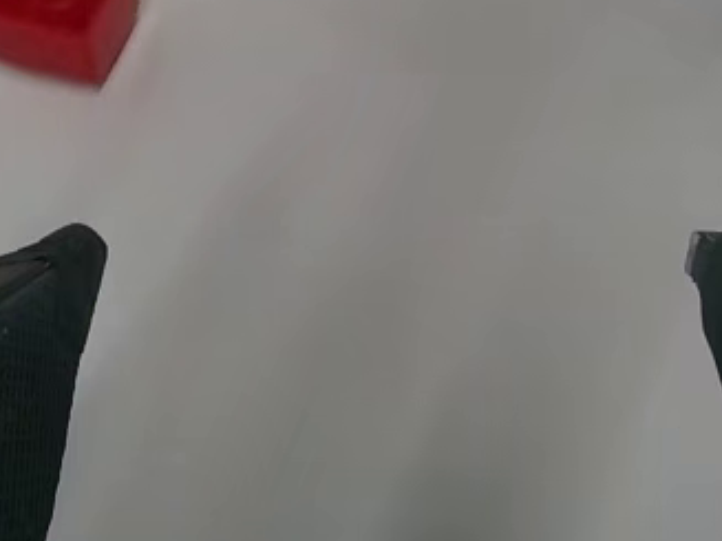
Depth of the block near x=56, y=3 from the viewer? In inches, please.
8.7

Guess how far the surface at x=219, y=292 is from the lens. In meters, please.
0.206

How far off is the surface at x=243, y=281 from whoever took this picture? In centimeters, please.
20.8

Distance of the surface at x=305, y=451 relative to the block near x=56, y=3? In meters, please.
0.132

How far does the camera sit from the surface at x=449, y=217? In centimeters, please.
21.8

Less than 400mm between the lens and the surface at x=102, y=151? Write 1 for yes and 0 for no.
1

